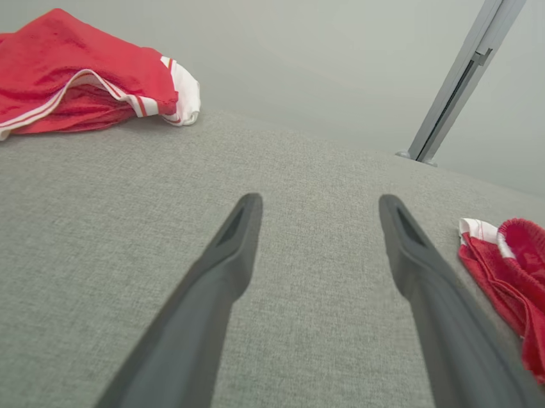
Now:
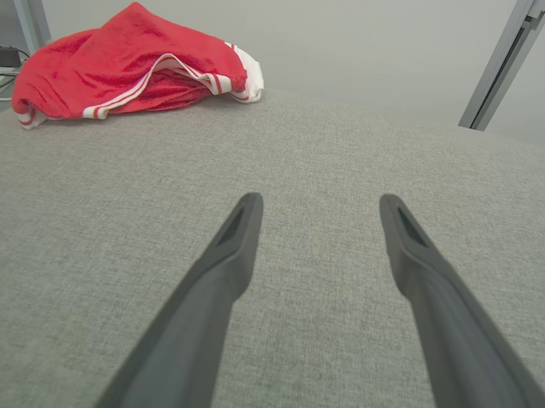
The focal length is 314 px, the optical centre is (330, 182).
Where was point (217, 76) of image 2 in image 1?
[141, 98]
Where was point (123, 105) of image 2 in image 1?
[29, 125]
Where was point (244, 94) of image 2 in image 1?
[175, 116]
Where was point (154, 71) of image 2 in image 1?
[71, 86]
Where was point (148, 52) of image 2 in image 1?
[65, 66]
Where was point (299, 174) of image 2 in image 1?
[221, 216]
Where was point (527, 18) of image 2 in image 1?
[475, 54]
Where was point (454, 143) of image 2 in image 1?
[395, 180]
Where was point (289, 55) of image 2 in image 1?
[241, 69]
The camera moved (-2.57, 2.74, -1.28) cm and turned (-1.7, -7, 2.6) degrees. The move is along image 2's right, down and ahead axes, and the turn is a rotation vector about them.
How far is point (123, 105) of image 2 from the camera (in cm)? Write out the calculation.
Same point in image 1: (29, 125)
Lens distortion: too large to triangulate
Depth by eye ~ 29.0 cm
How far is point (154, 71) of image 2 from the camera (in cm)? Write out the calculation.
Same point in image 1: (71, 86)
Lens distortion: too large to triangulate
Depth by eye ~ 30.8 cm
